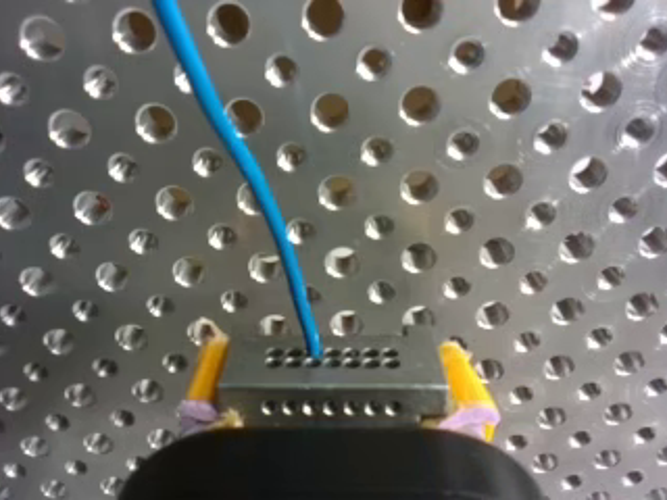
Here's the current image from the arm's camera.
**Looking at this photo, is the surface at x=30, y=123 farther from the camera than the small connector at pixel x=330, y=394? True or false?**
true

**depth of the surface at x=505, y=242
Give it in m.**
The camera is 0.163 m from the surface at x=505, y=242.

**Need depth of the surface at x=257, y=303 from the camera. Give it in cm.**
The depth is 16.9 cm.

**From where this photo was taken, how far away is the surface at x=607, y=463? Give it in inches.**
It's roughly 8.1 in from the lens.

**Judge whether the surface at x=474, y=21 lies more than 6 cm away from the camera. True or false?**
true

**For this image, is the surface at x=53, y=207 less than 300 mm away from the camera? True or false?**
true

